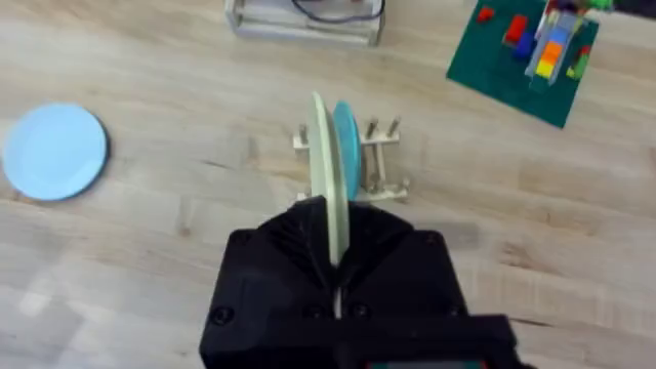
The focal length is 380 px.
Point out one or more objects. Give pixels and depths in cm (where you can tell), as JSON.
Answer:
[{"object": "dish rack", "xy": [380, 139], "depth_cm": 44.6}, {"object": "cream-yellow plate", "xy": [328, 175]}]

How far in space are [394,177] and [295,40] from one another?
215 millimetres

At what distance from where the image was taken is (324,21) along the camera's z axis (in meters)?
0.446

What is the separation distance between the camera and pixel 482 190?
0.453 metres

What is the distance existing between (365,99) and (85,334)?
41.3 centimetres

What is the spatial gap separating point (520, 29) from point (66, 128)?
56.3cm

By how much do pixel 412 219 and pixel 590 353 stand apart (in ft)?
0.811

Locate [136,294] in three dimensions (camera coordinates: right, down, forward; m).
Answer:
(-0.217, 0.128, 0.416)

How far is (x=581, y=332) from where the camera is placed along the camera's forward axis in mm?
426

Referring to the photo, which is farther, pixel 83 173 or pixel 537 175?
pixel 537 175

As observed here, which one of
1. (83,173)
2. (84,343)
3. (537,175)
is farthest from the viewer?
(537,175)

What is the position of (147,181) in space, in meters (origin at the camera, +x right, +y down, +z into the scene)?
(-0.217, 0.003, 0.439)

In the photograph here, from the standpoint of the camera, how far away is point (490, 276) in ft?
1.424

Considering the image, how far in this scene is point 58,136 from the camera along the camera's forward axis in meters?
0.439

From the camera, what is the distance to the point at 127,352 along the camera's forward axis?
40.4 centimetres

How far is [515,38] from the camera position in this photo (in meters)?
0.469

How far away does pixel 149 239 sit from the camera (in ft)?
1.401

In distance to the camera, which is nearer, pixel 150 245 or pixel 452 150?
pixel 150 245
